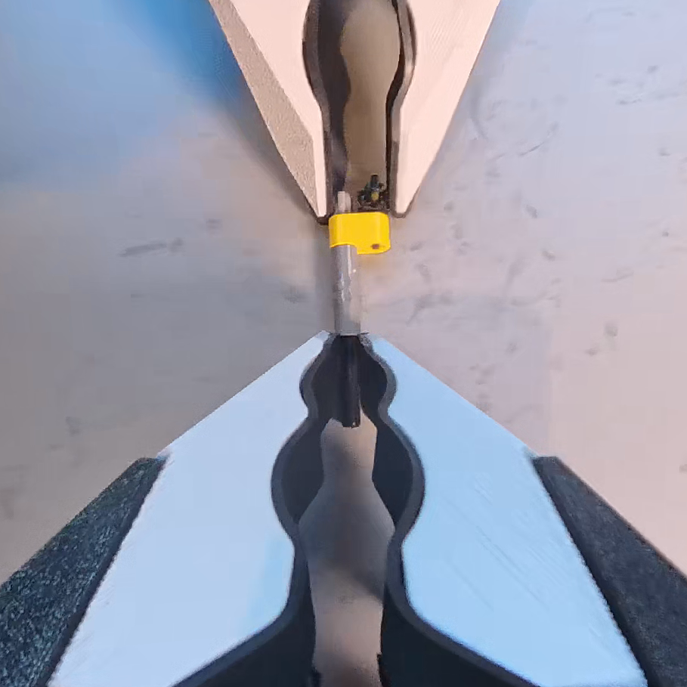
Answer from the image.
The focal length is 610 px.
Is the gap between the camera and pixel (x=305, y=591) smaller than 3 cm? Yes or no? no
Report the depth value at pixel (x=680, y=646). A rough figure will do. The estimated depth of pixel (x=680, y=646) from the camera is 6 cm.
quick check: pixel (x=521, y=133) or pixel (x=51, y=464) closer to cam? Between pixel (x=521, y=133) and pixel (x=51, y=464), the one closer to the camera is pixel (x=51, y=464).
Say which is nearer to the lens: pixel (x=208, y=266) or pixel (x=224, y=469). The nearer to the camera, of pixel (x=208, y=266) and pixel (x=224, y=469), is pixel (x=224, y=469).
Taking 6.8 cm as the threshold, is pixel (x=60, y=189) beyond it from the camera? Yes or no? yes
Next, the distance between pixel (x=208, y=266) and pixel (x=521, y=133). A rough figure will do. The Euclidean distance from pixel (x=208, y=266) to pixel (x=521, y=133) measures 9 cm.
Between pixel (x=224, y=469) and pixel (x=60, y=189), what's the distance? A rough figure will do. The real-world distance between pixel (x=224, y=469) and pixel (x=60, y=189) is approximately 11 cm.
